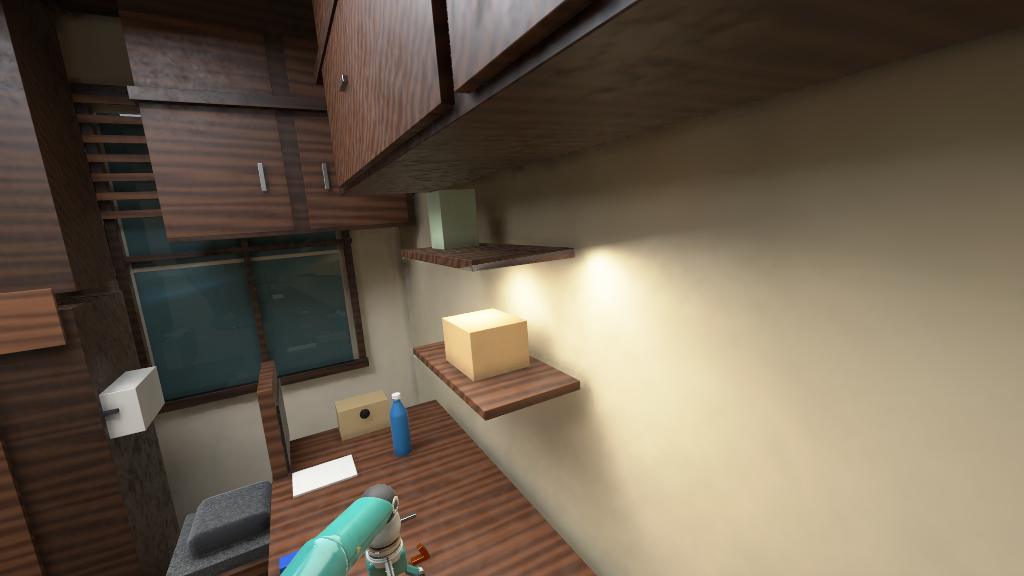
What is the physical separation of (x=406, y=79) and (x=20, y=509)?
2047mm

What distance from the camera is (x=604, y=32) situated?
321mm

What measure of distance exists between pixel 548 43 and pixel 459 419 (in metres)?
1.978

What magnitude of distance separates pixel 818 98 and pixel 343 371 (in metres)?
2.556

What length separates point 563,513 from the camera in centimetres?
130.6

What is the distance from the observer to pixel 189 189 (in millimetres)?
1695

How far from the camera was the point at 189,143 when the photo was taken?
1678 mm

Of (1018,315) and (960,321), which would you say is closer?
(1018,315)

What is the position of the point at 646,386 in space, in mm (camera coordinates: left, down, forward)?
(-299, 219, 903)

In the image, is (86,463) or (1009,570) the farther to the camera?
(86,463)

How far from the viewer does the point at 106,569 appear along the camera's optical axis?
5.160 ft

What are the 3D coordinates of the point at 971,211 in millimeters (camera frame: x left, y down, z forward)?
(-499, -83, 441)

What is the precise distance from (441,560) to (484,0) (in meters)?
1.297

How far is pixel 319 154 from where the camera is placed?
191.3cm

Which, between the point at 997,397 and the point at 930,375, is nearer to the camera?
the point at 997,397

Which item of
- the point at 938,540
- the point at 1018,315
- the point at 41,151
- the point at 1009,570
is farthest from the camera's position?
the point at 41,151

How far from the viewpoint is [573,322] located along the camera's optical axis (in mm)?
1108

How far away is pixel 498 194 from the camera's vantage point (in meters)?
1.377

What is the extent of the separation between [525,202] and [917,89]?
879 mm

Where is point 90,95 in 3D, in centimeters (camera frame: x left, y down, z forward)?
(187.8, -85.8, 180.9)

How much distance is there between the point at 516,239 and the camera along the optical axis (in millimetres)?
1314

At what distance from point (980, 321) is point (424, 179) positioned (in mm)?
1251

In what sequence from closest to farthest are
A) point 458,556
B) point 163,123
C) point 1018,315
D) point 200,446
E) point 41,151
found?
1. point 1018,315
2. point 458,556
3. point 41,151
4. point 163,123
5. point 200,446
